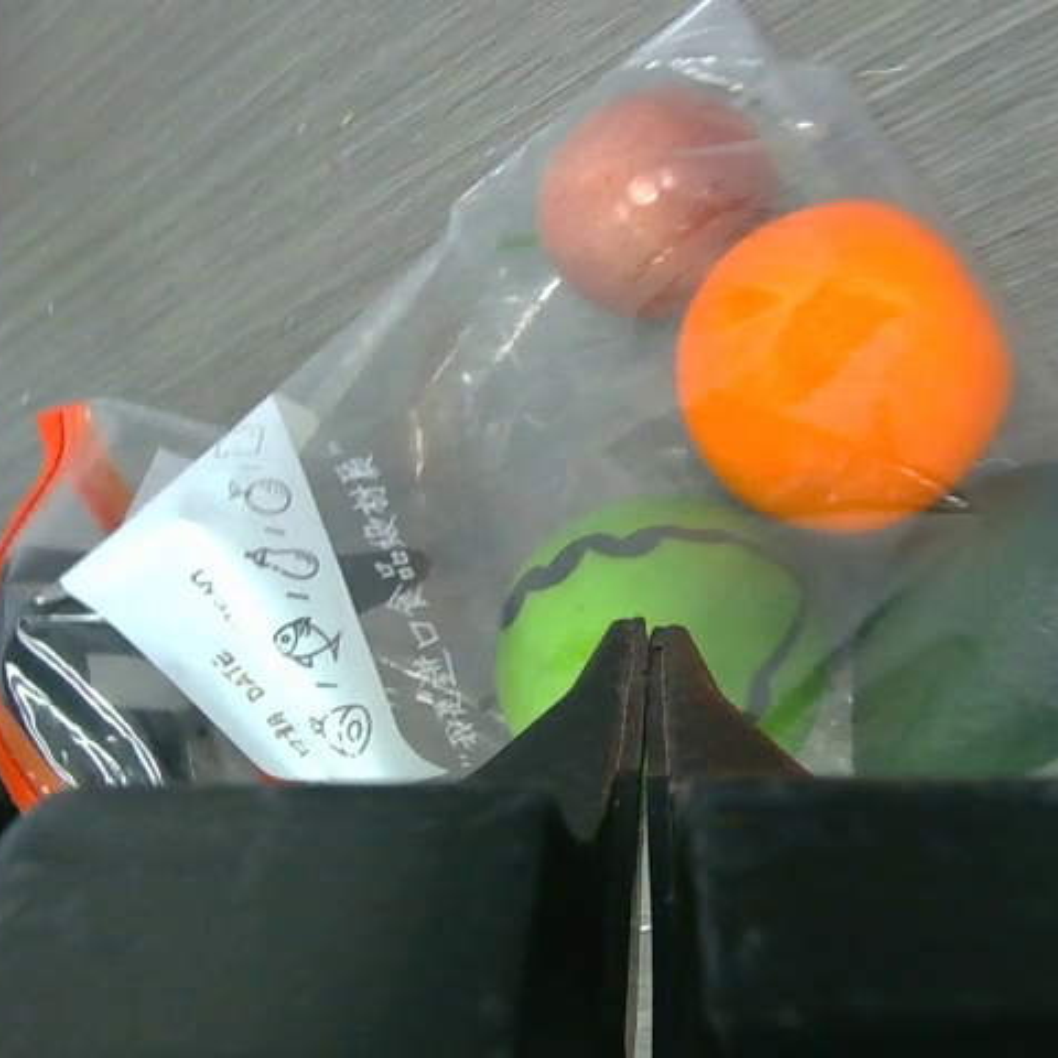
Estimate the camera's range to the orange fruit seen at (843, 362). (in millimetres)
around 187 millimetres
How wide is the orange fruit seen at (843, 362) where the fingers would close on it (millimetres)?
around 71 millimetres
